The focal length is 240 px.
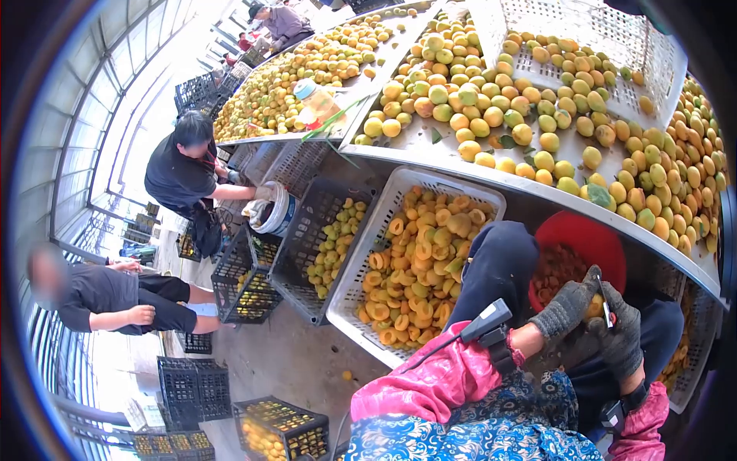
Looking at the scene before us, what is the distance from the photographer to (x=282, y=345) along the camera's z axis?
3.748ft

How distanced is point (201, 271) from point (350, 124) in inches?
103.58

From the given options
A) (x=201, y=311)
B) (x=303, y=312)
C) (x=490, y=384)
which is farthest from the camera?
(x=201, y=311)

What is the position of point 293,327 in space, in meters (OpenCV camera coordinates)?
(-0.431, 0.420, 1.115)

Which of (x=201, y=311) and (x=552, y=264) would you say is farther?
(x=201, y=311)

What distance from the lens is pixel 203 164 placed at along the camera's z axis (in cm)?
86.8

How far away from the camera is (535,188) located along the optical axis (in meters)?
0.335

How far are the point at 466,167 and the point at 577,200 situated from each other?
221 millimetres

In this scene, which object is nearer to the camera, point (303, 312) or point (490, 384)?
point (490, 384)

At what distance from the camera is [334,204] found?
3.296ft

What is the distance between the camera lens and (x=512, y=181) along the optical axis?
0.357 m

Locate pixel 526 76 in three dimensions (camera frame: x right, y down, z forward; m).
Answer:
(0.391, -0.441, 0.405)

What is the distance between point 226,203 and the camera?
1.572m

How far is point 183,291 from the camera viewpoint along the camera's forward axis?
3.685 feet

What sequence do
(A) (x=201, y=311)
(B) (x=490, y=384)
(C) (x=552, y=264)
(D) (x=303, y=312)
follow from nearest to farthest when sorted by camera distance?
1. (B) (x=490, y=384)
2. (C) (x=552, y=264)
3. (D) (x=303, y=312)
4. (A) (x=201, y=311)

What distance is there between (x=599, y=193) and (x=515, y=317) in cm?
27.4

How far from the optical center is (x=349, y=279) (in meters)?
0.719

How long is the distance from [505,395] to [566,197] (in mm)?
350

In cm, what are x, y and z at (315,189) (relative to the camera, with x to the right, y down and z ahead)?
(-24.4, -22.1, 89.0)

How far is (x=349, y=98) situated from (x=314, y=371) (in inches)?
45.92

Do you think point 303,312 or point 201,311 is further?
point 201,311

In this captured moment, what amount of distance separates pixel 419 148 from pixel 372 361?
0.780 metres

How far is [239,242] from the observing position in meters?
1.332
